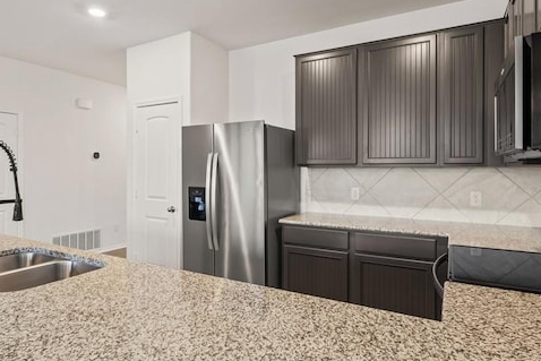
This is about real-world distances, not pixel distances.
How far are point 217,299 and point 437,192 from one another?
101 inches

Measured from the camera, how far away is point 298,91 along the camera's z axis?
333 centimetres

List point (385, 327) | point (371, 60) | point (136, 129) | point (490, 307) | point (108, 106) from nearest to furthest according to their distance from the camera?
point (385, 327) → point (490, 307) → point (371, 60) → point (136, 129) → point (108, 106)

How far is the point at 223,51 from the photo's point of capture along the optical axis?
406 centimetres

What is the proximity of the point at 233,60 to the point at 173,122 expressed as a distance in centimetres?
109

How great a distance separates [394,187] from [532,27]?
1.88 metres

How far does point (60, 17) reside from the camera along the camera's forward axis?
315 centimetres

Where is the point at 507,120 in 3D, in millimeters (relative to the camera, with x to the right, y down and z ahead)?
(1032, -262, 1608)

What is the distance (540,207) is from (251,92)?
281 centimetres

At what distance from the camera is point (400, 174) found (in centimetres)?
322

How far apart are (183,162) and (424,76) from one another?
7.12ft

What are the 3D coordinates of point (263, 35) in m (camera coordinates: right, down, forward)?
(-0.08, -1.51, 3.69)

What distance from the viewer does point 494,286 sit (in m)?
1.30

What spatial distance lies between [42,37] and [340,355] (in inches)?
169

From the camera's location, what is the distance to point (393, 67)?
292 centimetres

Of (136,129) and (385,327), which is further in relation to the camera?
(136,129)

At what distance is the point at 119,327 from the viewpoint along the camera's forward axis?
871 millimetres

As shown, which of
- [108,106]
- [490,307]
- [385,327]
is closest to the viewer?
[385,327]

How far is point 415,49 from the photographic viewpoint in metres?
2.84

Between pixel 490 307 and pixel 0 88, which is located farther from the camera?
pixel 0 88

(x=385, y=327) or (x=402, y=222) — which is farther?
(x=402, y=222)

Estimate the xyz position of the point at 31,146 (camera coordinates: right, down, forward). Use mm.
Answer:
(-3147, -446, 4450)

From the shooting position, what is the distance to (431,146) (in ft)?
9.21
